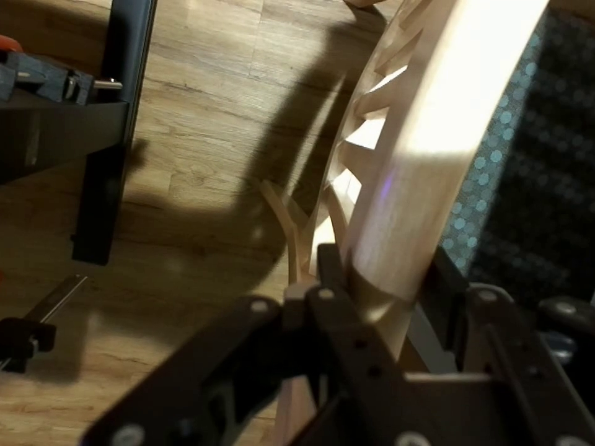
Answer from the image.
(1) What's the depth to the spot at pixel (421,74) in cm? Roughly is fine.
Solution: 14 centimetres
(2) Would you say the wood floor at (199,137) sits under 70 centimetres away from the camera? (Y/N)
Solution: N
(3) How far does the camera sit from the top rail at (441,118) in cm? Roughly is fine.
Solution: 14 centimetres
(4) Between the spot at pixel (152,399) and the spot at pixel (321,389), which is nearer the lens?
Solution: the spot at pixel (152,399)
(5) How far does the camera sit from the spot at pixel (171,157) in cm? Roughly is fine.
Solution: 100 centimetres
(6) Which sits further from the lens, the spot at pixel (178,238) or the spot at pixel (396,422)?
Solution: the spot at pixel (178,238)
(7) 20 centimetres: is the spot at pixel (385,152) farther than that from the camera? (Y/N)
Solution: N
